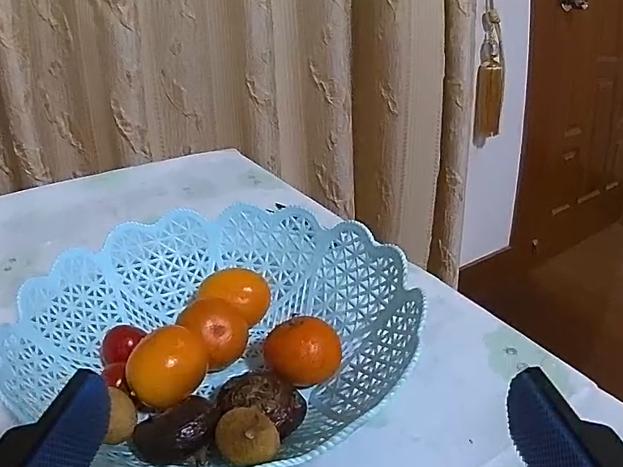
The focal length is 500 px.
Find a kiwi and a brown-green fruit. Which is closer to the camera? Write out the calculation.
Kiwi: pixel (122, 422), depth ≈ 19.4 cm
Brown-green fruit: pixel (266, 392), depth ≈ 21.6 cm
Depths: 19.4 < 21.6
Answer: kiwi
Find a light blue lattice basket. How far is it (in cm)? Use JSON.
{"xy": [330, 272], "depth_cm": 29.8}
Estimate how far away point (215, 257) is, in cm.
32.4
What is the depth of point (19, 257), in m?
0.389
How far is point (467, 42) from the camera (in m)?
0.877
